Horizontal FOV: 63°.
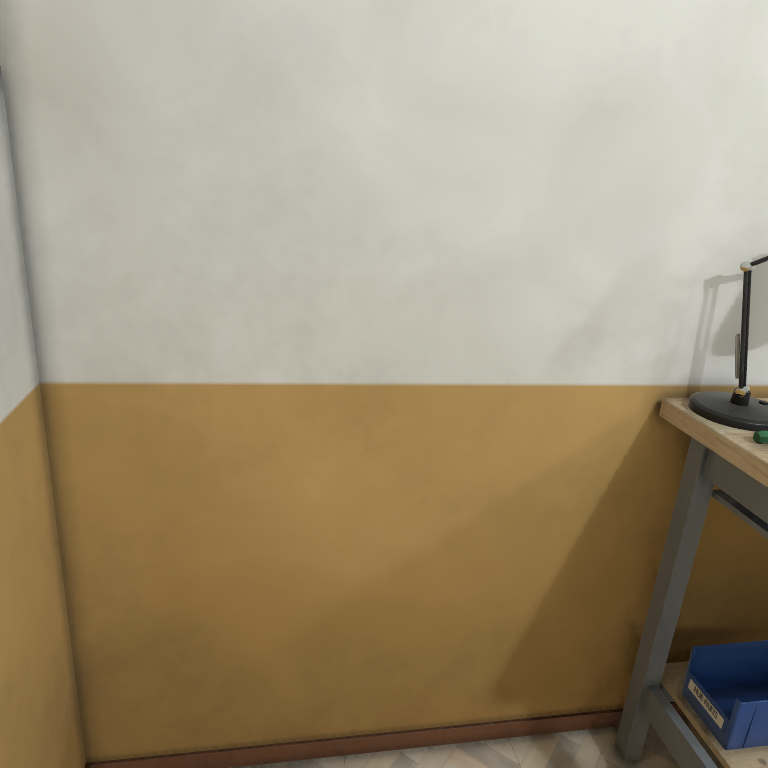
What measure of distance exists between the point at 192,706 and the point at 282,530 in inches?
18.12

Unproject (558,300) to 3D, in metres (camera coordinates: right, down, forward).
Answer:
(0.322, -0.154, 1.164)

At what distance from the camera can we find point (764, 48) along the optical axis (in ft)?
3.520

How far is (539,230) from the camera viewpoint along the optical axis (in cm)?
111.3

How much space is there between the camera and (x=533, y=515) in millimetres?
1320

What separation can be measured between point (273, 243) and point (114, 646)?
0.856 meters

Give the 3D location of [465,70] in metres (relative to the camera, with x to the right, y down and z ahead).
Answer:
(0.129, -0.498, 1.002)

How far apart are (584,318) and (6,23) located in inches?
40.36

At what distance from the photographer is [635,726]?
4.739 feet

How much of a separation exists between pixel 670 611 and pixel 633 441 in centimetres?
37.9

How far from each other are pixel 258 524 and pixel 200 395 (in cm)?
28.4

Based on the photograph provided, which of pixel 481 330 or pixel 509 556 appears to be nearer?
pixel 481 330

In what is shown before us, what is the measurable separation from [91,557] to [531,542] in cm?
87.5

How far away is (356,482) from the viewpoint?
1220 mm

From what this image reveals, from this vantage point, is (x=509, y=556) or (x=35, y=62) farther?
(x=509, y=556)

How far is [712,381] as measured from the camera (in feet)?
4.215

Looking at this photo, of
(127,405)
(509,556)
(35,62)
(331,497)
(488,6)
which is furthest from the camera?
(509,556)

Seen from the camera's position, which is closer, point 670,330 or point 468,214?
point 468,214

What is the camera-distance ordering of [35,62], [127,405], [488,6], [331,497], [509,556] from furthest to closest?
[509,556] > [331,497] > [127,405] > [488,6] > [35,62]

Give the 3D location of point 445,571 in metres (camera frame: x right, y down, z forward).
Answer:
(0.130, 0.395, 1.330)

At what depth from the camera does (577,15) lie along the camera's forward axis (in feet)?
3.291

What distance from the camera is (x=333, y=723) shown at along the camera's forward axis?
4.656ft

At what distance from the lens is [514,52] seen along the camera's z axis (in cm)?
100.5
